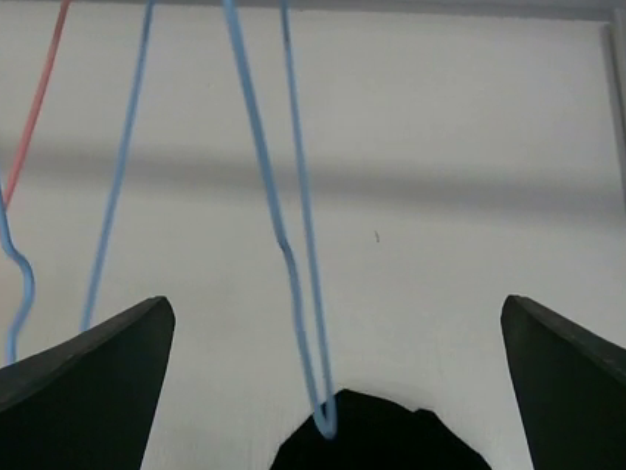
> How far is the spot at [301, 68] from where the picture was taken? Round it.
67 cm.
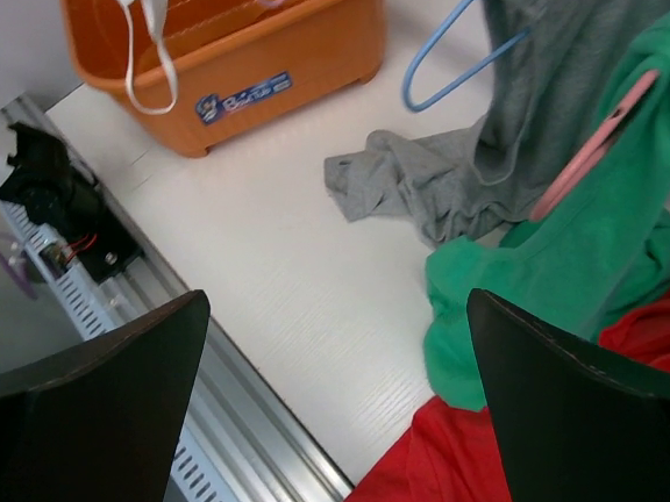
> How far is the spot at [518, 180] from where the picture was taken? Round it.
48 cm.
